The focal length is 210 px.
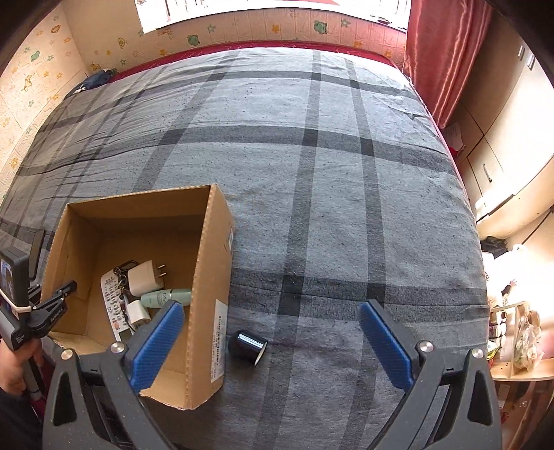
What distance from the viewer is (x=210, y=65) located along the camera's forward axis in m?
0.538

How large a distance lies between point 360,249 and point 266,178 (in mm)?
190

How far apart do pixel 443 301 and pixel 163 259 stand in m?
0.439

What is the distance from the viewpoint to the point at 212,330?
19.4cm

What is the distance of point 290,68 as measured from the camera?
50.2 cm

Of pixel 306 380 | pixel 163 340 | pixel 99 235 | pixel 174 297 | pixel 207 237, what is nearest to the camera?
pixel 163 340

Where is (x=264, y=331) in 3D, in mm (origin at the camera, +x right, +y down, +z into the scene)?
(-12, 117, 255)

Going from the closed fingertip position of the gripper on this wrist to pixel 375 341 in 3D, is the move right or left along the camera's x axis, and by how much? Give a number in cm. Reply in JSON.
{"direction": "right", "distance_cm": 5.0}

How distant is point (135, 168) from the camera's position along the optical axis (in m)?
0.383

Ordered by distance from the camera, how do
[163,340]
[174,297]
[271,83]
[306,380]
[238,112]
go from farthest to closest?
[271,83] > [238,112] > [174,297] > [306,380] > [163,340]

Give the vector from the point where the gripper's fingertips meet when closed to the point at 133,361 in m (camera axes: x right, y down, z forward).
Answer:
(-0.054, 0.009, -0.071)

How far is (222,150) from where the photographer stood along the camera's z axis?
15.00 inches

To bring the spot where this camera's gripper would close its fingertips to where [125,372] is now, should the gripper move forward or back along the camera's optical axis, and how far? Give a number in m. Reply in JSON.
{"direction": "back", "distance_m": 0.076}

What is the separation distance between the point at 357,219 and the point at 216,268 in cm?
21.9

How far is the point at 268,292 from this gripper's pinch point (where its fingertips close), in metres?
0.151

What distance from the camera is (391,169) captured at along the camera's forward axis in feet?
1.140

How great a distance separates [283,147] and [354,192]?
0.508 feet

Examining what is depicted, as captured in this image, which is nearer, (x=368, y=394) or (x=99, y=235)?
(x=368, y=394)

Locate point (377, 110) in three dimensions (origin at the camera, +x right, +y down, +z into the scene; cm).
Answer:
(26.5, -33.0, 42.2)

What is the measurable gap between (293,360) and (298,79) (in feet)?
2.144

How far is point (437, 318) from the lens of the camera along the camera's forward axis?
0.761 ft

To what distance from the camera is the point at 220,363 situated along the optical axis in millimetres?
211

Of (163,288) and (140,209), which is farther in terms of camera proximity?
(163,288)

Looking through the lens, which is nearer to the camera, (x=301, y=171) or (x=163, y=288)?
(x=163, y=288)

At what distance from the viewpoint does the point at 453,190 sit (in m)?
0.313

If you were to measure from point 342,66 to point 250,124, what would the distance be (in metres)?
0.449

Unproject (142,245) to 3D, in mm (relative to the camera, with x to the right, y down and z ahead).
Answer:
(-218, 9, 308)
